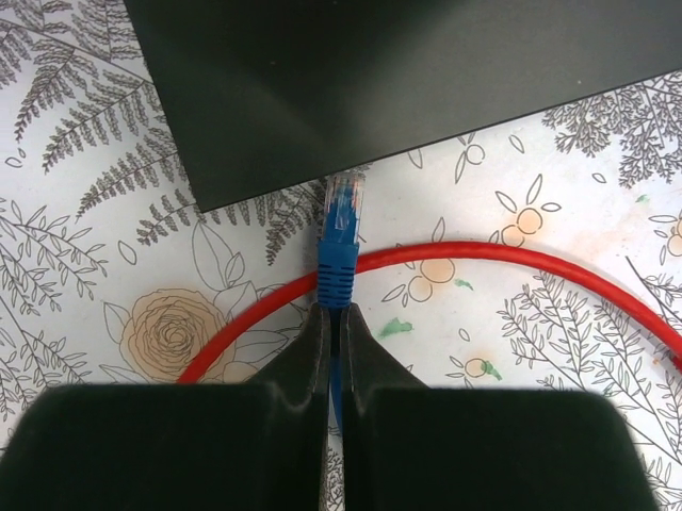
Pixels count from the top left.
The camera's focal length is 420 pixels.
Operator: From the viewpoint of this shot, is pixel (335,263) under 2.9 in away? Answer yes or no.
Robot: No.
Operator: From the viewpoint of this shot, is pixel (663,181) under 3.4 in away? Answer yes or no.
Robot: No.
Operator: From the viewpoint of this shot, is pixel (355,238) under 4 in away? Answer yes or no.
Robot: No.
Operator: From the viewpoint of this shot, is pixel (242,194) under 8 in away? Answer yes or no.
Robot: Yes.
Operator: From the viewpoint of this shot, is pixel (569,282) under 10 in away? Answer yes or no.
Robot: Yes.
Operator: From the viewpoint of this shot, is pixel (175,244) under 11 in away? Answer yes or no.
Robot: Yes.
